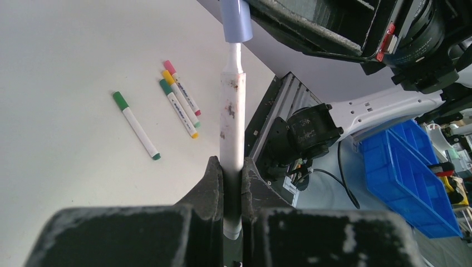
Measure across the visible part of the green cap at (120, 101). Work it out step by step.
Actual size ≈ 3.0 cm
Edge pixels: (114, 92), (125, 108)
Size in the image = sqrt((125 - 114)^2 + (108 - 92)^2) = 19 px
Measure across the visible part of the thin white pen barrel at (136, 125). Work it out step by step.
Actual size ≈ 8.6 cm
Edge pixels: (124, 108), (155, 154)
Size in the image = sqrt((155 - 124)^2 + (154 - 108)^2) = 55 px
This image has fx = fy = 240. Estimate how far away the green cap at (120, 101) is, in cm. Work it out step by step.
Distance = focal length * actual size / size in the image = 240 * 3.0 / 19 = 37.9 cm
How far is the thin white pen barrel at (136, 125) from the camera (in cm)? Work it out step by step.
Distance = focal length * actual size / size in the image = 240 * 8.6 / 55 = 37.5 cm
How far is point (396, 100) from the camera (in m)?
0.408
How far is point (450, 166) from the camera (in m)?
0.825
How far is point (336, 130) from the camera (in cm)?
40.2
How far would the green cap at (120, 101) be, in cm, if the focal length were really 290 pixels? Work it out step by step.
Distance = focal length * actual size / size in the image = 290 * 3.0 / 19 = 45.8 cm
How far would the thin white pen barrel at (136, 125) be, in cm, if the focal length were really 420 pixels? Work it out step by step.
Distance = focal length * actual size / size in the image = 420 * 8.6 / 55 = 65.7 cm
